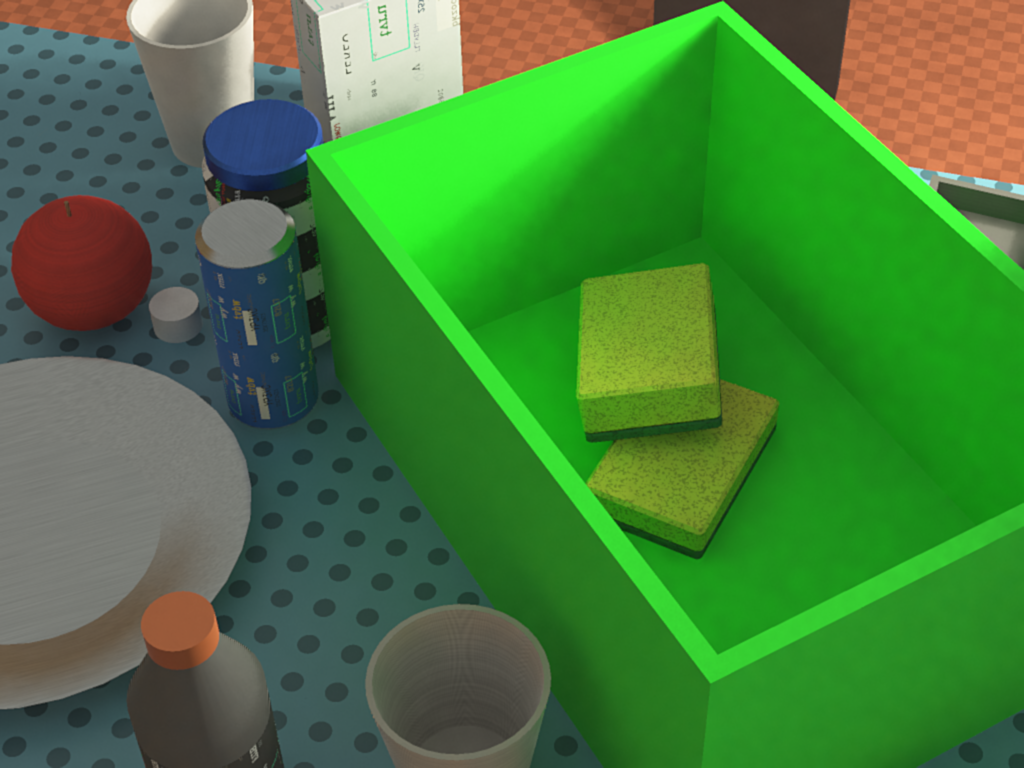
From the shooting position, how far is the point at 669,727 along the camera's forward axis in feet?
2.513

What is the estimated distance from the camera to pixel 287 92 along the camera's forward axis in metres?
1.245

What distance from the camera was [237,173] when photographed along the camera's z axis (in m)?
0.968

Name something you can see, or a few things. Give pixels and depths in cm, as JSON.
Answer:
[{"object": "can", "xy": [258, 312], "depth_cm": 95.7}, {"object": "cap", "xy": [176, 314], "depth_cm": 106.9}]

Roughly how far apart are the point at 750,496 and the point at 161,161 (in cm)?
47.1

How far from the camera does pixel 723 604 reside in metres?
0.935

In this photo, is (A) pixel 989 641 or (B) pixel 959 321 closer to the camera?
(A) pixel 989 641

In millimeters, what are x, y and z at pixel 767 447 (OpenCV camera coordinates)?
(144, 36, 1009)

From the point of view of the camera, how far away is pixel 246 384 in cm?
99.9

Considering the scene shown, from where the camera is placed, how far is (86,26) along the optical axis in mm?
2718

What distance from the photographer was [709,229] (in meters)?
1.116

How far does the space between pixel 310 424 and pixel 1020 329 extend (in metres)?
0.400

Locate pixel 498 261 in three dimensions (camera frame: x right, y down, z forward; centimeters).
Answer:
(-0.8, -7.2, 105.0)

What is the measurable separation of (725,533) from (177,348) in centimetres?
34.9

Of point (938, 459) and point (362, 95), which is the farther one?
point (362, 95)

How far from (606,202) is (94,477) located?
1.102 ft

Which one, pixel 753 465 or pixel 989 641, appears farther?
pixel 753 465

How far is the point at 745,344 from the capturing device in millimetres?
1065
